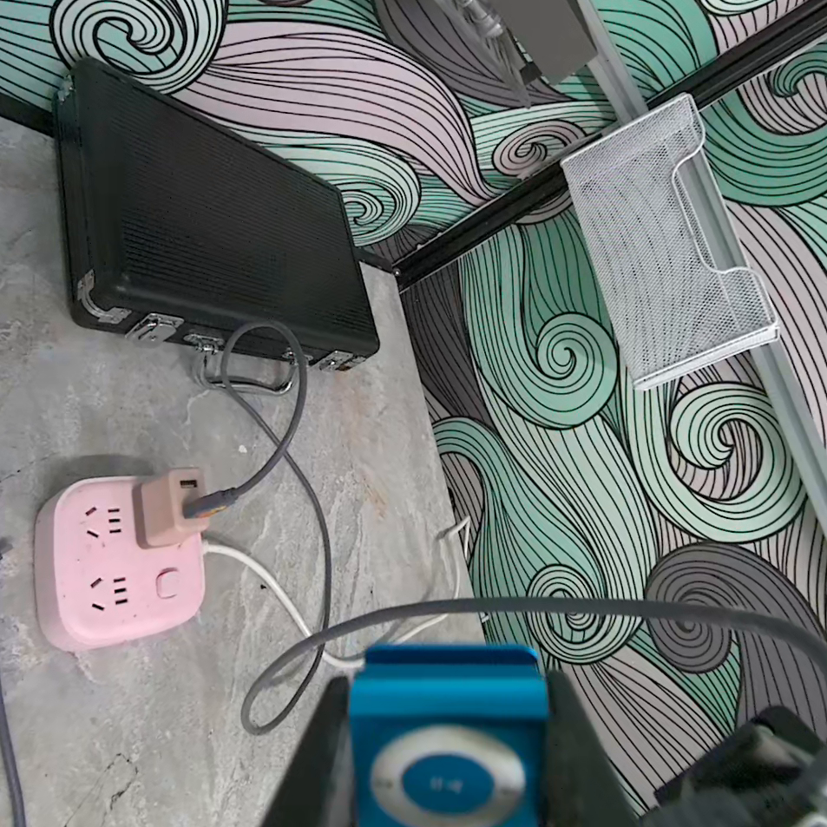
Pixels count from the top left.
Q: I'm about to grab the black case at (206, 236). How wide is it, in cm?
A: 28.3 cm
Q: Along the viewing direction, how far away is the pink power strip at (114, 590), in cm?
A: 36.9 cm
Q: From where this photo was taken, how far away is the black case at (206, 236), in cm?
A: 49.4 cm
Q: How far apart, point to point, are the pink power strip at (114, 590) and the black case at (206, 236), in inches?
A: 10.5 in
